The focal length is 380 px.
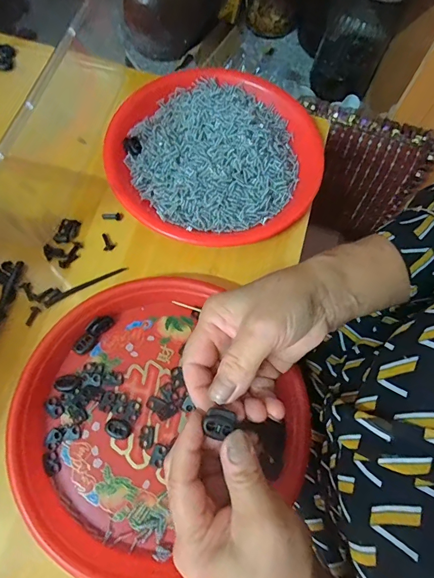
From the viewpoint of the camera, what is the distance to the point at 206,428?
23.2 cm

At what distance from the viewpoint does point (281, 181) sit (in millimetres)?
403

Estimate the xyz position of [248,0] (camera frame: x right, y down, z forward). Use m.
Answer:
(0.088, -0.795, 1.051)

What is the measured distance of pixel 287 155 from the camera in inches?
16.73

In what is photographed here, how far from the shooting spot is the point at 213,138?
16.24 inches

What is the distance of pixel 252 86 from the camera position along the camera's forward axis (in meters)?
0.448

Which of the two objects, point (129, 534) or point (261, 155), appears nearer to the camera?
point (129, 534)

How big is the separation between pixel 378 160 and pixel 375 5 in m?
0.358

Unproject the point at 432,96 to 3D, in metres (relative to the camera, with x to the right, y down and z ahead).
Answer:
(0.379, -0.339, 0.671)

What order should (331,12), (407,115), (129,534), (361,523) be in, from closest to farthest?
(361,523)
(129,534)
(407,115)
(331,12)

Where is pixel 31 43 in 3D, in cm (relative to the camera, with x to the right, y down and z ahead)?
(-23.1, -30.6, 47.5)

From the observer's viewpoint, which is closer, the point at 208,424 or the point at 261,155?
the point at 208,424

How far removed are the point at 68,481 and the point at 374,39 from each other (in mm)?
1016

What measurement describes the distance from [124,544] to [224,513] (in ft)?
0.429

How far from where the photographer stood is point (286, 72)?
1088mm

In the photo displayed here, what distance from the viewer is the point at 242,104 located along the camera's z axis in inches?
16.71

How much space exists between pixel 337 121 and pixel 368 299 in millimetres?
619

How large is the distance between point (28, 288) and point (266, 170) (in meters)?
0.267

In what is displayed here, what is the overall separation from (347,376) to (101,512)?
0.222 metres

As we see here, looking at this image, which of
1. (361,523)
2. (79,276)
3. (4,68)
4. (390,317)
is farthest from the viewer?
(4,68)

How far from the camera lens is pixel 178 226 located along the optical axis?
1.241 ft

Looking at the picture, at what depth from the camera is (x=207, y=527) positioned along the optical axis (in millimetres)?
210

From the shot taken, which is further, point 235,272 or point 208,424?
point 235,272
